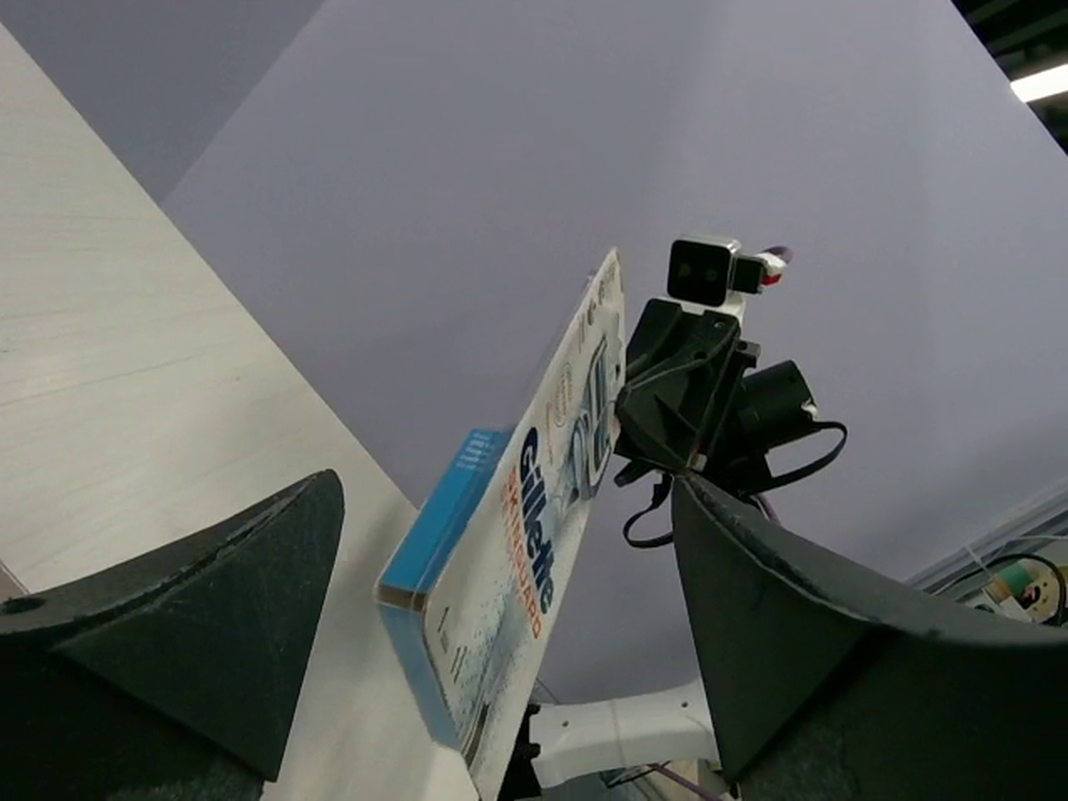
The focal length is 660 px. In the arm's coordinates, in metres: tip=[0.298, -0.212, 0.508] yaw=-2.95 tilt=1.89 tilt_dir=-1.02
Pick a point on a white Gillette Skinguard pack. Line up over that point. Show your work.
White Gillette Skinguard pack: pixel (473, 584)
Going straight down, the gripper lands at: (444, 536)
Gap right in the image ~ 0.017 m
Gap up in the image ~ 0.005 m, after correcting for the viewing angle (in raw pixels, the point is below the landing spot)
Image right, in the arm's axes = (cos(yaw), sin(yaw)) = (cos(-2.95), sin(-2.95)) = (-0.982, -0.190)
Image up, in the arm's axes = (-sin(yaw), cos(yaw)) = (0.190, -0.982)
Move = gap right * image right + gap up * image up = 0.017 * (-0.982, -0.190) + 0.005 * (0.190, -0.982) = (-0.016, -0.008) m
Goal = tip + move = (0.298, -0.212) + (-0.016, -0.008) = (0.282, -0.220) m
Length of the move = sqrt((-0.016)**2 + (-0.008)**2) = 0.018 m
Lined up before the move (within 0.02 m)? 0.018 < 0.02, so yes
